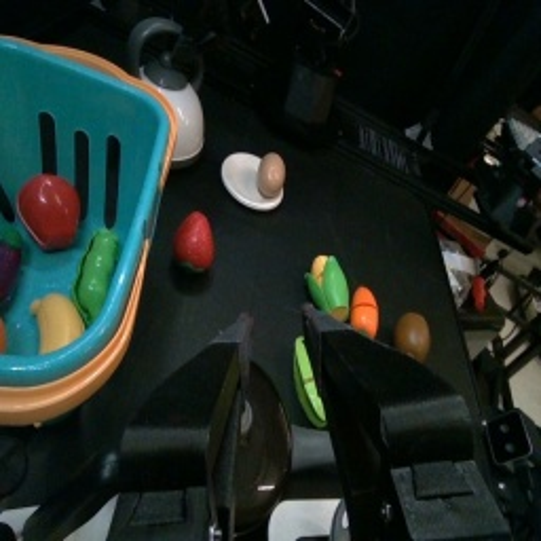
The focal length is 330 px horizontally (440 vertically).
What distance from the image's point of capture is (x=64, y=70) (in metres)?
0.30

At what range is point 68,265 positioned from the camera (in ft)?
1.12

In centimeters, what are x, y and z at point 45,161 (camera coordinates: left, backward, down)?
(23.0, -33.3, -8.5)

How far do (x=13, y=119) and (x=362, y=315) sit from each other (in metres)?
0.40

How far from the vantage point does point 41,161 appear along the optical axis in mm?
332

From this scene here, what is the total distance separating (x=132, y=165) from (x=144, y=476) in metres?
0.32

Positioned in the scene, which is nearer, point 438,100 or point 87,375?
point 87,375

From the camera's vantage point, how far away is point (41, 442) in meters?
0.27

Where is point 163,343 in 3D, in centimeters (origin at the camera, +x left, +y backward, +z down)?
(11.3, -34.6, 5.5)

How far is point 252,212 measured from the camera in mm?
498

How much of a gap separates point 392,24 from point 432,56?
0.357 feet

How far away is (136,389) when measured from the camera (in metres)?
0.31

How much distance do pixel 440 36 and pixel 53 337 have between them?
0.81m

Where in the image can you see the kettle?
(168, 77)

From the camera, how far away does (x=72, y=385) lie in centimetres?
18.8

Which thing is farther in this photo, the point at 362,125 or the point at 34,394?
the point at 362,125

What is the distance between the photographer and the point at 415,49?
72.3 cm
